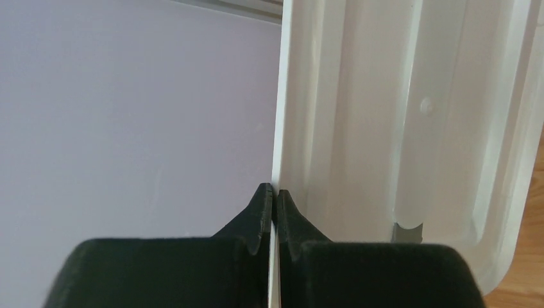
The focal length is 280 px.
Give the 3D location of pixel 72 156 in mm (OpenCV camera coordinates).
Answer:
(-216, 0, 290)

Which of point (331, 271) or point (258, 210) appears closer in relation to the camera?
point (331, 271)

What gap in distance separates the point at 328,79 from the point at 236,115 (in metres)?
0.258

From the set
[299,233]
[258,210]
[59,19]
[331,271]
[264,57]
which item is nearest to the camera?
[331,271]

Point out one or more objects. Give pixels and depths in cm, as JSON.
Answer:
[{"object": "white plastic lid", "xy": [391, 128], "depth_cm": 14.9}]

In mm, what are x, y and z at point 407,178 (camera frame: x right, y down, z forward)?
(74, 12, 157)

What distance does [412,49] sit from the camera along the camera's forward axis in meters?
0.141

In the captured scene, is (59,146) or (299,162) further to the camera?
(59,146)

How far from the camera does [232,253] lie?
0.112 feet

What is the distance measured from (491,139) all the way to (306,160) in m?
0.110

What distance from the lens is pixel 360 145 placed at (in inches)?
5.85

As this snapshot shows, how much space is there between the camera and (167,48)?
37.0 cm

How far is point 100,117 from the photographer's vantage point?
311 mm

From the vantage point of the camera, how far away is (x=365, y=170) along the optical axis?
0.503ft

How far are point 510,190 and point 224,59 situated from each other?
0.358m

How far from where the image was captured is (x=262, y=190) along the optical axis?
132mm

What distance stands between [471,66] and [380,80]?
5.4 centimetres

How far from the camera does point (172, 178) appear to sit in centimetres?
32.2
